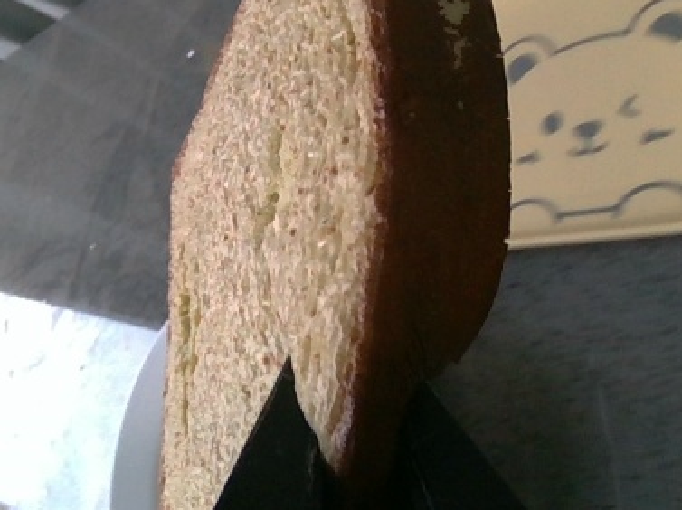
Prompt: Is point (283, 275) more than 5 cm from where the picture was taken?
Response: yes

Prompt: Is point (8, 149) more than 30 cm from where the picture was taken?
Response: yes

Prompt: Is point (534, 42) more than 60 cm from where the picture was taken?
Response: no

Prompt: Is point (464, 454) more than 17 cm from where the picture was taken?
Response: no

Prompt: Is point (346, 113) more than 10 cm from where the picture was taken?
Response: no

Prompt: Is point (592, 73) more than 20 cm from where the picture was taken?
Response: yes

